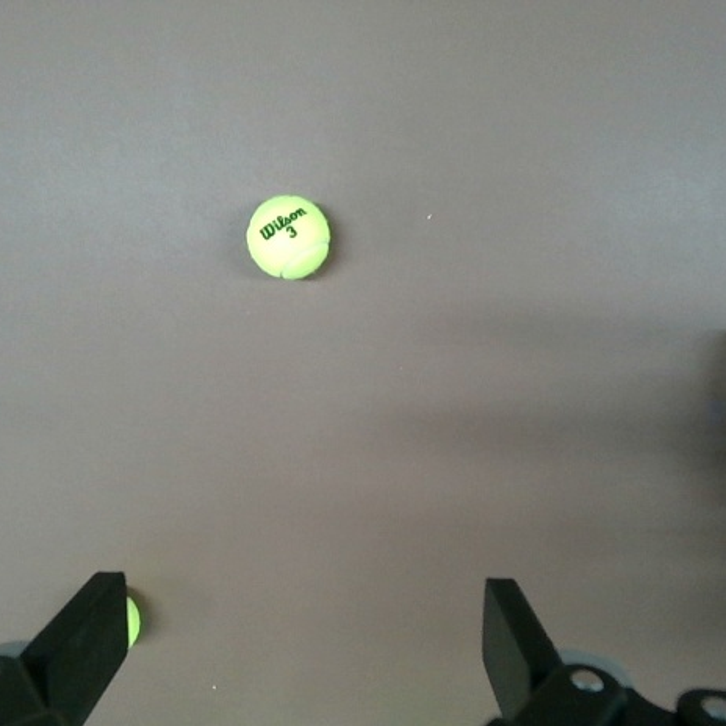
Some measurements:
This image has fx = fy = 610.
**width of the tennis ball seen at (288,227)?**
6.7 cm

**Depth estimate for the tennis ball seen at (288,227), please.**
It's roughly 48.3 cm from the lens.

